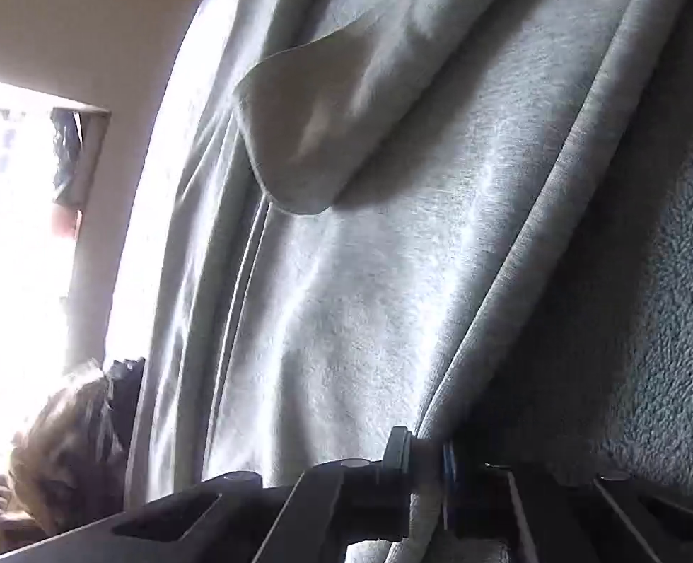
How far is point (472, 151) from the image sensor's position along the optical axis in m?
0.160

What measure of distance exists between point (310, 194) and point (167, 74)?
5.705ft

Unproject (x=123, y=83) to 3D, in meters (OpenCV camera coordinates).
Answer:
(-0.795, -0.689, 1.639)

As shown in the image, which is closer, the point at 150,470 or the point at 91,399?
the point at 150,470

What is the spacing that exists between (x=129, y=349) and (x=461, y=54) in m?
0.735

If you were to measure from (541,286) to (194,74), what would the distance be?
2.580ft

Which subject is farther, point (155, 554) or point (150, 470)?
point (150, 470)

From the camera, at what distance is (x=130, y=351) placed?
0.772 metres

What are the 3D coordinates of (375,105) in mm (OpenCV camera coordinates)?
(10, -66, 190)

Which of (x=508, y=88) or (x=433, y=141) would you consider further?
(x=433, y=141)

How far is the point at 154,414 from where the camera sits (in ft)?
1.609

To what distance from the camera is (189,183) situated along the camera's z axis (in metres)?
0.497

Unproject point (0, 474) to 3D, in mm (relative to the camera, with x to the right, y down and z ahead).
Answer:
(-1420, 723, 1678)

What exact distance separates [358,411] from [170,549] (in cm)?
10.4

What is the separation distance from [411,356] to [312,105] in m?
0.123

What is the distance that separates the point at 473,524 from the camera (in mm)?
82

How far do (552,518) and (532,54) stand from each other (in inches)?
5.27

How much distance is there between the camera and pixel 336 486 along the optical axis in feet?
0.273

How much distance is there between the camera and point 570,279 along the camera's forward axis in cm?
11.9

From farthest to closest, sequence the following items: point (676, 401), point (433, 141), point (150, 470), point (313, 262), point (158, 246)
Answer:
point (158, 246)
point (150, 470)
point (313, 262)
point (433, 141)
point (676, 401)

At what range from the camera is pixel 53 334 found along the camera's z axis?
236.8 cm

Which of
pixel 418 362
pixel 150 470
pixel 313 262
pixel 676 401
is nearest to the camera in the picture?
pixel 676 401

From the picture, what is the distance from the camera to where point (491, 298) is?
0.395ft
